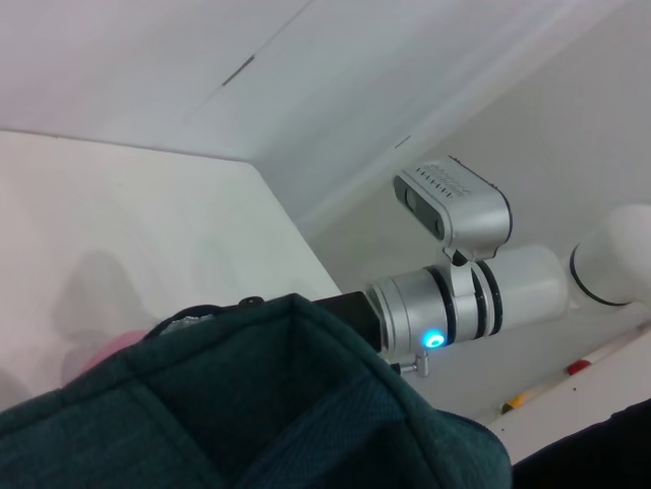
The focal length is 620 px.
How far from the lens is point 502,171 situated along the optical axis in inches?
55.94

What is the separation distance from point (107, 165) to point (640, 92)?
1.203 m

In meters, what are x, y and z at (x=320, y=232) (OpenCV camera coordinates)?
(0.005, -0.036, 1.530)

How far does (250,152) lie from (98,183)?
0.986ft

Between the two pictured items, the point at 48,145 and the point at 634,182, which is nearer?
the point at 48,145

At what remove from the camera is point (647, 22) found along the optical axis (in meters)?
1.307

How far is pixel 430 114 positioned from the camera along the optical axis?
116.4 centimetres

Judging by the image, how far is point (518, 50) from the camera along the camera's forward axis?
1120mm

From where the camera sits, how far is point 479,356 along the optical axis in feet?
4.921

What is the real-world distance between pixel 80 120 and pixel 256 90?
198 millimetres

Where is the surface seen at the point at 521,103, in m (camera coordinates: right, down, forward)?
(0.450, -0.319, 1.387)

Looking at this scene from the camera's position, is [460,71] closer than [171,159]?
No

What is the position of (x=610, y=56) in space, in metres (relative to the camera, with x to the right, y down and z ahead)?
(0.621, -0.406, 1.333)

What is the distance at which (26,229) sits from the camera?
0.414 metres

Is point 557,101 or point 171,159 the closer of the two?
point 171,159

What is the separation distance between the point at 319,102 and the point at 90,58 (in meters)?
0.374

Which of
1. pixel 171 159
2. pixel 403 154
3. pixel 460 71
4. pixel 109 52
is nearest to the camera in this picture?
pixel 109 52

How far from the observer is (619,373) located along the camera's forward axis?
1.392m

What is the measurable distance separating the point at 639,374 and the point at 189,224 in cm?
118.2

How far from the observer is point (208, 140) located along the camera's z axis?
26.82 inches

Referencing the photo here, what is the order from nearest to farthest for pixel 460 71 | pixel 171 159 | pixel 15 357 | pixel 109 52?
1. pixel 15 357
2. pixel 109 52
3. pixel 171 159
4. pixel 460 71

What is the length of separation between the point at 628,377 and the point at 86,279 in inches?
51.37

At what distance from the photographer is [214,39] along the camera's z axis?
51.3cm
